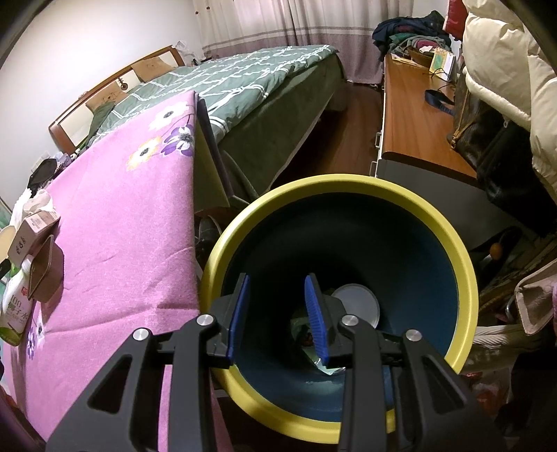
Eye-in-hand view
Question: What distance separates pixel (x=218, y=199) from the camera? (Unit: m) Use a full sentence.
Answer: Pixel (x=218, y=199) appears at a camera distance of 0.540 m.

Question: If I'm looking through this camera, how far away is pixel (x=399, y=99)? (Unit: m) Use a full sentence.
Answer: The distance between the lens and pixel (x=399, y=99) is 0.556 m.

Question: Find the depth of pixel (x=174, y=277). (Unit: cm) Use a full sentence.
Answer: Measured from the camera, pixel (x=174, y=277) is 12.3 cm away.

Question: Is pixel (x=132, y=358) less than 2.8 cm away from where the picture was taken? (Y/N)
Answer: N

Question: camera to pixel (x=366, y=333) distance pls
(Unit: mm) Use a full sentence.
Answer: The estimated depth of pixel (x=366, y=333) from the camera is 69 mm.

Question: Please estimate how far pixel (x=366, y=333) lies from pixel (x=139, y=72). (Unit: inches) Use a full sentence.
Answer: A straight line from pixel (x=366, y=333) to pixel (x=139, y=72) would be 111.5 in long.

